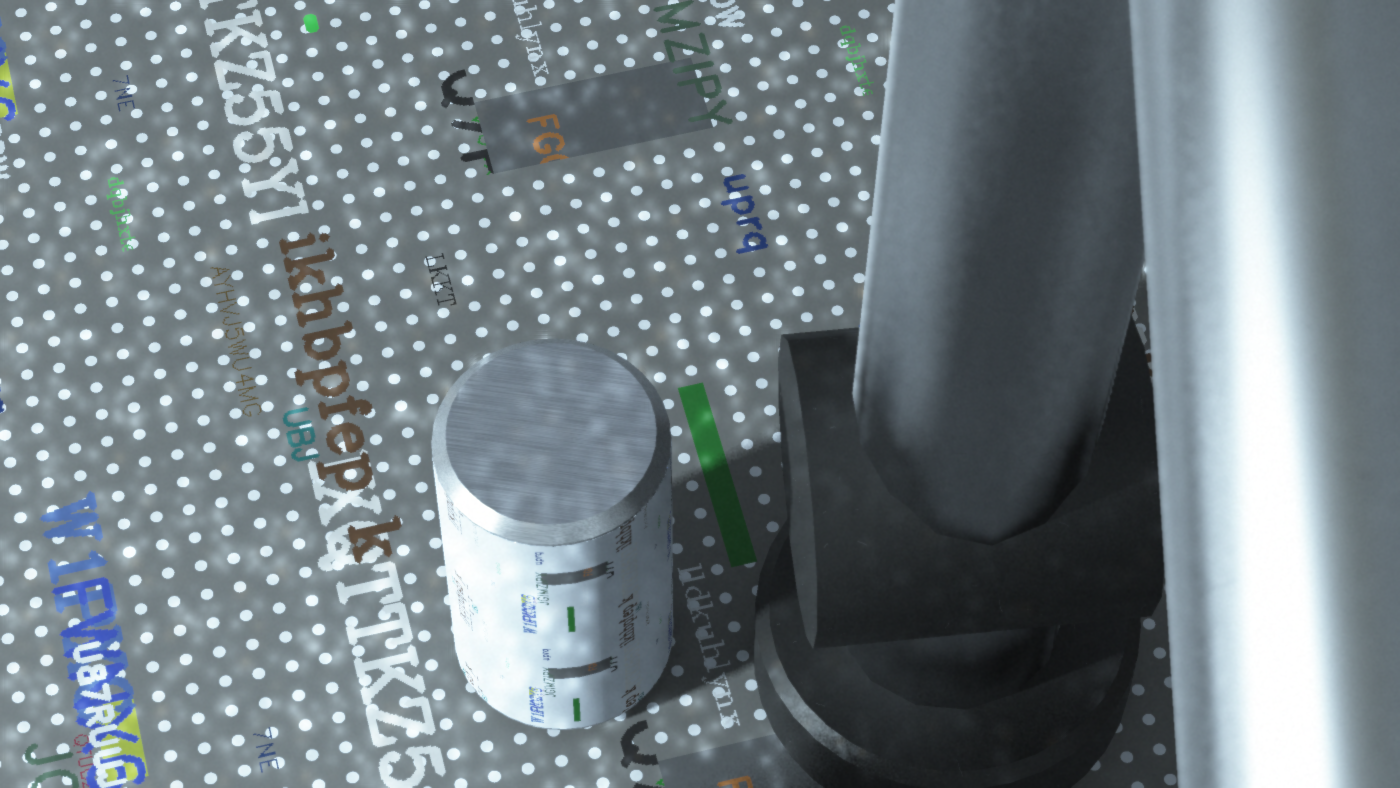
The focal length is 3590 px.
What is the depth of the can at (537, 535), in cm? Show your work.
Real span ≈ 6.4 cm
Endpoints: (443, 546), (671, 521)
Apparent span = √((671 - 443)² + (546 - 521)²) = 229 px
Distance from the camera = focal length × real span / apparent span = 3590 × 6.4 / 229 = 100.3 cm
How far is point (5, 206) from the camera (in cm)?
117.0
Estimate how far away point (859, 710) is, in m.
1.037
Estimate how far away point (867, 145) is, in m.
1.183
